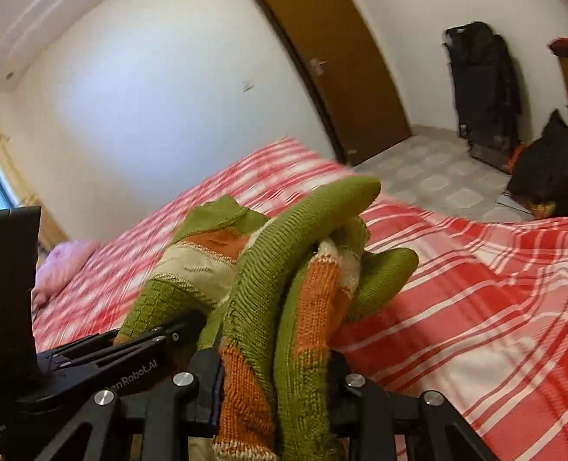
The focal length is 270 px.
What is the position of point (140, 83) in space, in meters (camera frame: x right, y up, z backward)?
(-1.195, 1.317, -1.817)

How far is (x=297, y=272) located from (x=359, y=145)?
243.2 centimetres

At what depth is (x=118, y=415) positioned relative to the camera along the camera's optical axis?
5.2 cm

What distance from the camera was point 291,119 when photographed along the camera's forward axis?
2.229m

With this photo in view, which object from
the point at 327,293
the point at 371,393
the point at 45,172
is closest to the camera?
the point at 371,393

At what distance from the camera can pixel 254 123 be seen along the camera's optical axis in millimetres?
2186

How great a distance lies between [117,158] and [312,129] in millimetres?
1767

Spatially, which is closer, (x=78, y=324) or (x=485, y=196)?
(x=78, y=324)

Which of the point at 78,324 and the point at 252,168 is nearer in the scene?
the point at 78,324

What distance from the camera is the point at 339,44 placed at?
6.283 feet

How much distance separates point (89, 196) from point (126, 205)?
0.414m

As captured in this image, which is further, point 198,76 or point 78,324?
point 198,76

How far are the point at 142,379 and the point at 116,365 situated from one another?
0.016m

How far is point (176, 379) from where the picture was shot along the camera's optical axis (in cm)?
6.9

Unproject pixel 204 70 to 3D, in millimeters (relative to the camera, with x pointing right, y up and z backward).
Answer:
(-643, 1385, -1919)

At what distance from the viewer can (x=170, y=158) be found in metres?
2.134

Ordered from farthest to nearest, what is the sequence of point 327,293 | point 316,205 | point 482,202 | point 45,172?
1. point 45,172
2. point 482,202
3. point 316,205
4. point 327,293

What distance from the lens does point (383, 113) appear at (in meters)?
2.244

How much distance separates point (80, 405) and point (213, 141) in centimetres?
232.6

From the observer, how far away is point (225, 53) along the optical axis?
1.895 meters

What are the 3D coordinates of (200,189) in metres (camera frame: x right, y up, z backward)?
(-0.392, 0.199, -1.220)

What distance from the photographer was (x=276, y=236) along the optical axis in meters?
0.106

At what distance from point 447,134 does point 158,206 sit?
2.685 m
